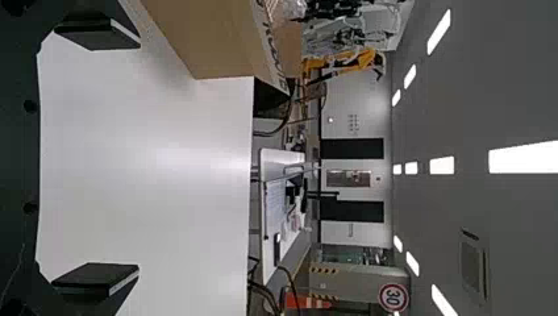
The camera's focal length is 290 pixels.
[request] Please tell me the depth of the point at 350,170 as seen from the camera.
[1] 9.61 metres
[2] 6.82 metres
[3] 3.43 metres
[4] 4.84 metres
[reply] 1
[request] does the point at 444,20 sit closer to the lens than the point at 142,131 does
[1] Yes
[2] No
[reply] 2
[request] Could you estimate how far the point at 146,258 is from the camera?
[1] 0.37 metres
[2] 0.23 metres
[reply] 1
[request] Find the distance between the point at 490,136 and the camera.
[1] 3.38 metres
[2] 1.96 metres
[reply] 1
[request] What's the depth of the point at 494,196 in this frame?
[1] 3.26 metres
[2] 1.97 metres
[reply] 1
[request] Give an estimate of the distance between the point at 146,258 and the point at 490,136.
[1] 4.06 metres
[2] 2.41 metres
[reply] 1
